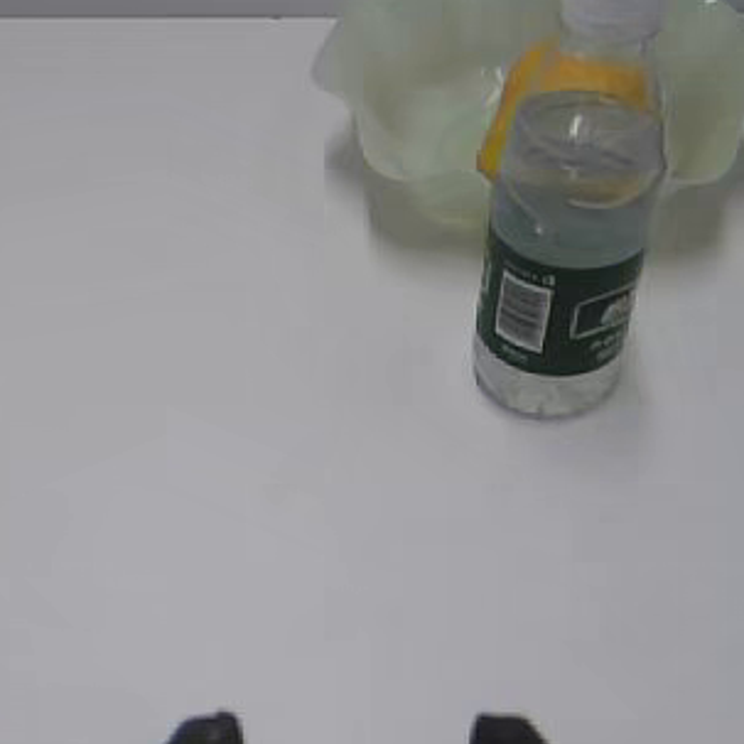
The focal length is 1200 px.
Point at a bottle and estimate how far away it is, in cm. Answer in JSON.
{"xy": [583, 165], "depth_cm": 39.7}
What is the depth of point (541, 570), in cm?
42.7
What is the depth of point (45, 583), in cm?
42.6
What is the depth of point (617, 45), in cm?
38.2
